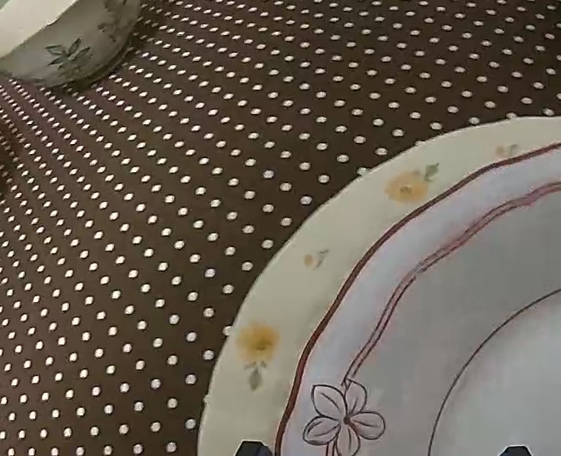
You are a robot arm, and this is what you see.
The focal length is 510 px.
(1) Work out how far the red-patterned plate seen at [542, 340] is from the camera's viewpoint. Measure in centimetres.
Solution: About 12.0 centimetres.
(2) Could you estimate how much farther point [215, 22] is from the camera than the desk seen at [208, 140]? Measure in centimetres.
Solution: About 5.7 centimetres.
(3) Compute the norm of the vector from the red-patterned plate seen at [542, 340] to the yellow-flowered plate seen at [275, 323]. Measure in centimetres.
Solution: About 7.3 centimetres.
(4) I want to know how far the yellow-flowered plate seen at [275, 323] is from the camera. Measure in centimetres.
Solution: About 13.8 centimetres.
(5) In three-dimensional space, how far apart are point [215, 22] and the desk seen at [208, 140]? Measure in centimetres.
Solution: About 10.4 centimetres.
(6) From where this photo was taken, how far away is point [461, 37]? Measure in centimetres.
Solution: About 23.0 centimetres.
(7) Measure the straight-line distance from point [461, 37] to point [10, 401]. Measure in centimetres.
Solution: About 28.2 centimetres.
